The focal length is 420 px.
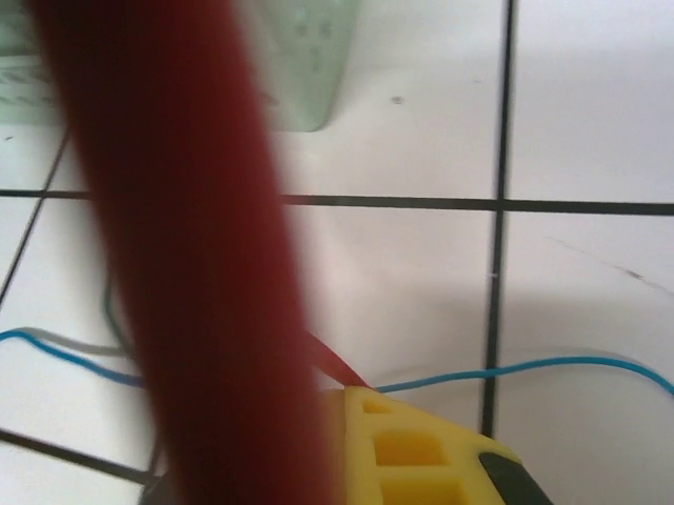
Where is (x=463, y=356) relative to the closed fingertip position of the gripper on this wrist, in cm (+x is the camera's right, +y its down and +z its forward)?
(3.4, -0.6, 2.4)

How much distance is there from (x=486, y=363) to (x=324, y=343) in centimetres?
4.8

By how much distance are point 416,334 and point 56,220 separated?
0.17 metres

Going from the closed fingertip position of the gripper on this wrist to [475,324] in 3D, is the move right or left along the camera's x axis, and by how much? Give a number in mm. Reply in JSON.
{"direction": "right", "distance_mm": 38}

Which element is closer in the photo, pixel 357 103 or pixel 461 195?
pixel 461 195

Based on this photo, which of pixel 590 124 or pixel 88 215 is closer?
pixel 590 124

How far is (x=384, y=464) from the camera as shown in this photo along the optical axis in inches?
2.76

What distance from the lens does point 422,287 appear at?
127 millimetres

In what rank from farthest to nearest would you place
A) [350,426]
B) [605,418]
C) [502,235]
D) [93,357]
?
[93,357] → [502,235] → [605,418] → [350,426]

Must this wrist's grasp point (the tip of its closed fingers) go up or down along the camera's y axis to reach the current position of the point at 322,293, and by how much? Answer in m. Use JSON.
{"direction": "up", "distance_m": 0.023}

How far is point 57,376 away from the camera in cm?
15.6

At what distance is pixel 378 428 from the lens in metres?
0.07

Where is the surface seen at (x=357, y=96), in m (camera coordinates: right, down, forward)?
(0.008, -0.061, 0.158)

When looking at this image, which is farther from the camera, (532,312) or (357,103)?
(357,103)

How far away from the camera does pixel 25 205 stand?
0.636 ft

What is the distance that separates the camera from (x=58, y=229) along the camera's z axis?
0.598 ft

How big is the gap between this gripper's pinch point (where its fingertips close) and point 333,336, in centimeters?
3.8

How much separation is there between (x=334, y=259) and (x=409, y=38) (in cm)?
9.3

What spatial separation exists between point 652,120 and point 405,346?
100mm

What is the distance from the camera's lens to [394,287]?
5.10 inches

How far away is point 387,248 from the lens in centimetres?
13.4

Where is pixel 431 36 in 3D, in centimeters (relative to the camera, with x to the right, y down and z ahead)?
(3.6, -8.4, 15.7)

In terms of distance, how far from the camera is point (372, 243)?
0.448 ft

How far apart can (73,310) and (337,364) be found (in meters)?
0.11

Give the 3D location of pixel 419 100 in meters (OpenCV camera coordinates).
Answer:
(0.030, -0.056, 0.149)

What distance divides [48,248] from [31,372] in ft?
0.17

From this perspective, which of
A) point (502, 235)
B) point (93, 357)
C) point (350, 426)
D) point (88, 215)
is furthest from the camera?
point (88, 215)
